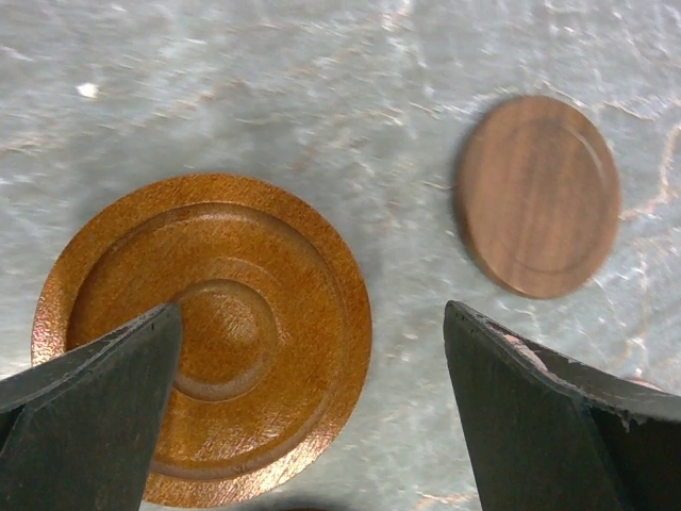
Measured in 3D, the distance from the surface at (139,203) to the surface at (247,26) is 7.8 cm.
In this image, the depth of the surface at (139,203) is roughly 14.0 cm.
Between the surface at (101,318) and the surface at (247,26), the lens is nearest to the surface at (101,318).
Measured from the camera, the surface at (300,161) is 17.2 cm away.
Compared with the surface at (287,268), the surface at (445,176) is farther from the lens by 3.8 cm.
